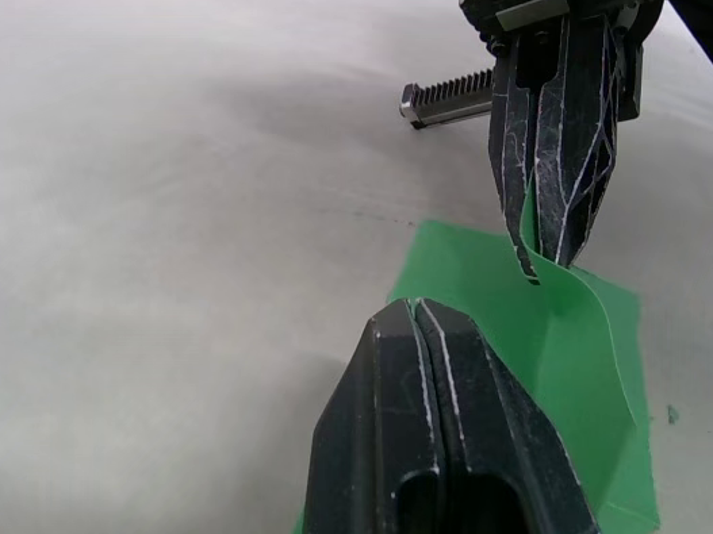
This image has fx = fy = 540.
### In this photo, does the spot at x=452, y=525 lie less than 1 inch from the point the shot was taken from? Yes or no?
no

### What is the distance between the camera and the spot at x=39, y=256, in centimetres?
14.5 centimetres

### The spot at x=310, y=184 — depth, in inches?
7.2 inches

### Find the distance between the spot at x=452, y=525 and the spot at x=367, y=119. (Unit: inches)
7.1 inches

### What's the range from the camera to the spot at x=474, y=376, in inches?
2.7 inches

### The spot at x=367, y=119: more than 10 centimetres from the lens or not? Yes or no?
yes

